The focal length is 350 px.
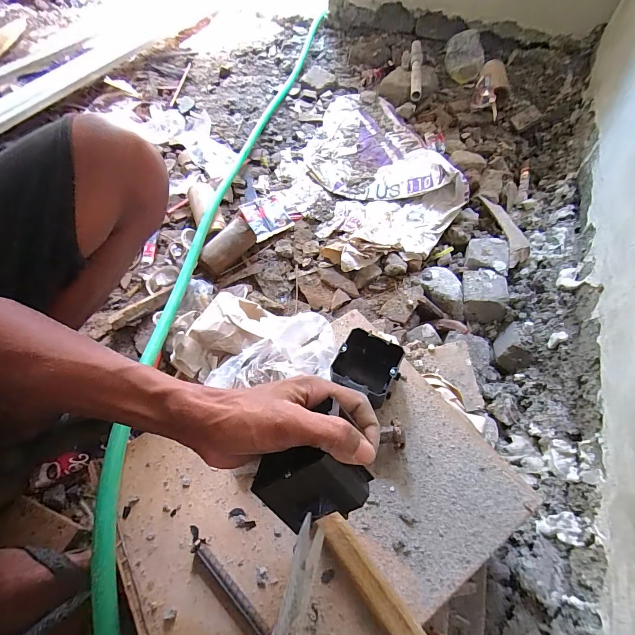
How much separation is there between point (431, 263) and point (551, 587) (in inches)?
20.39

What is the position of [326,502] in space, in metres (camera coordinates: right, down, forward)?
(0.006, 0.117, 0.219)

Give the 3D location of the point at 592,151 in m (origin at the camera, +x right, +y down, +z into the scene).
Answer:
(0.541, -0.325, 0.679)

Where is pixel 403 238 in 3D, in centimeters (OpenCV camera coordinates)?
(17.1, -15.6, 68.8)

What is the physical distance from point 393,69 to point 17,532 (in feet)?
4.181

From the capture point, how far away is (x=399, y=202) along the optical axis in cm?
74.9

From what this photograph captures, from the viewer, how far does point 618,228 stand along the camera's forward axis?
517 mm

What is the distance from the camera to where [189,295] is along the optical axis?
2.035 feet

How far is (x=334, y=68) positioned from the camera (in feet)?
3.443

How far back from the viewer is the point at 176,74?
106.0 centimetres

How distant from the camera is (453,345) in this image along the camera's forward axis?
22.22 inches

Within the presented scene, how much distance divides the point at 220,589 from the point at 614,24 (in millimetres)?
1339

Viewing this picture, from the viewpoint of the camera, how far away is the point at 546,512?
40.0 centimetres

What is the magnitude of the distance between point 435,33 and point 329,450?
1.250m

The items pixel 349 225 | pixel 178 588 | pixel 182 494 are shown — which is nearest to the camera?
pixel 178 588

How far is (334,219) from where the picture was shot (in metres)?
0.752

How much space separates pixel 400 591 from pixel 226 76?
126.9 cm

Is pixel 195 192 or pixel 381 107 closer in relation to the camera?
pixel 195 192

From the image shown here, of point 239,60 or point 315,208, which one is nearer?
point 315,208

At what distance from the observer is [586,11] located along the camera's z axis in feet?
3.661

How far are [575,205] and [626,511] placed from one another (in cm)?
58.8

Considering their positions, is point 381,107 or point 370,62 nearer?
point 381,107

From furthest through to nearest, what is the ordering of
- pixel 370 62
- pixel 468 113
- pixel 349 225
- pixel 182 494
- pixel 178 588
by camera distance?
pixel 370 62 > pixel 468 113 > pixel 349 225 > pixel 182 494 > pixel 178 588
